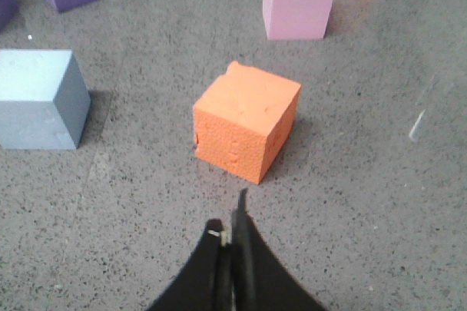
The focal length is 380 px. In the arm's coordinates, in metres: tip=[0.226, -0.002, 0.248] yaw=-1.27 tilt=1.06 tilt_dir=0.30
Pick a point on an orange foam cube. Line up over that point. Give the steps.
Orange foam cube: at (245, 128)
Spot straight below the gripper: below the image
Offset right in the image ≈ 0.011 m
Offset up in the image ≈ 0.123 m
Image right, in the arm's axes = (cos(yaw), sin(yaw)) = (cos(-1.27), sin(-1.27)) = (0.296, -0.955)
Image up, in the arm's axes = (-sin(yaw), cos(yaw)) = (0.955, 0.296)
Move = offset right * image right + offset up * image up = 0.011 * (0.296, -0.955) + 0.123 * (0.955, 0.296) = (0.121, 0.026) m
Goal = tip + move = (0.226, -0.002) + (0.121, 0.026) = (0.347, 0.024) m
Distance to move = sqrt(0.121^2 + 0.026^2) = 0.124 m
Already lined up (within 0.02 m)? 0.124 >= 0.02, so no
